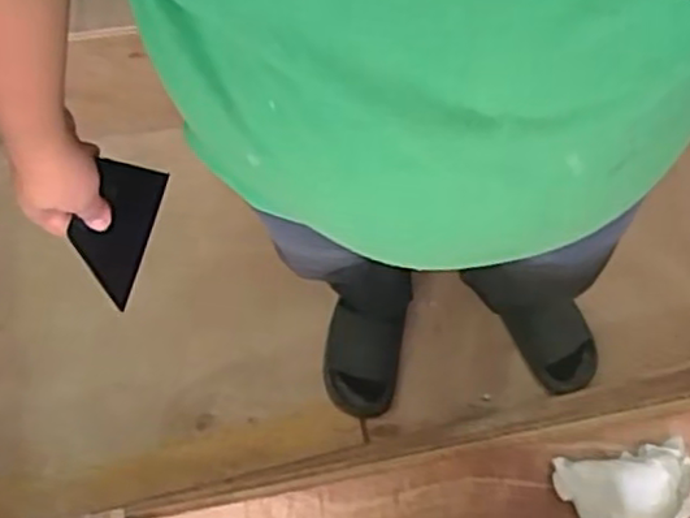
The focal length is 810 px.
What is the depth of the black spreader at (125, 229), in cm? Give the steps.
Edge pixels: (163, 171), (118, 310)
Physical size ≈ 13.4 cm
Size in pixels = √((163 − 118)² + (310 − 171)²) = 146 px
Depth = focal length × physical size ÷ size in pixels = 810 × 13.4 ÷ 146 = 74.3 cm
